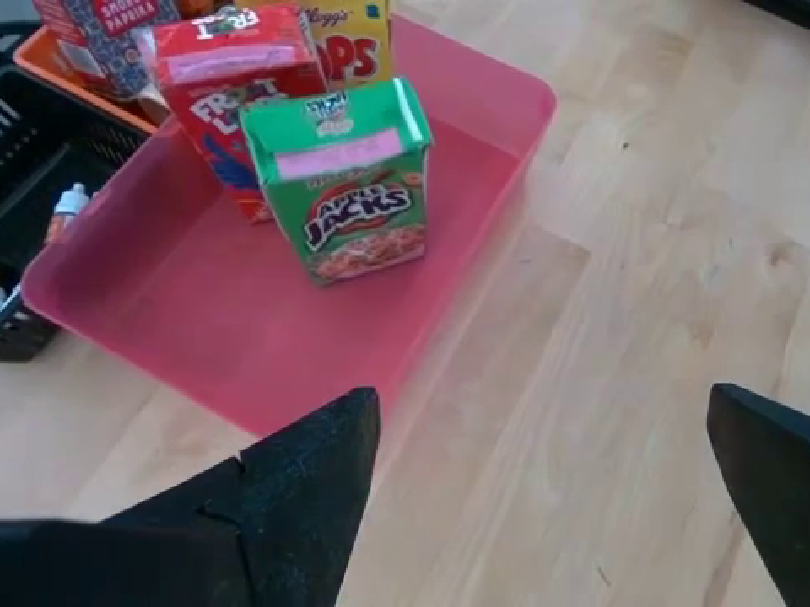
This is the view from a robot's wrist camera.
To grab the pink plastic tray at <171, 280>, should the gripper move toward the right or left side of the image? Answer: left
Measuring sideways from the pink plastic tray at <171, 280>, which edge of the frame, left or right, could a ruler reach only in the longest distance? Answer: right
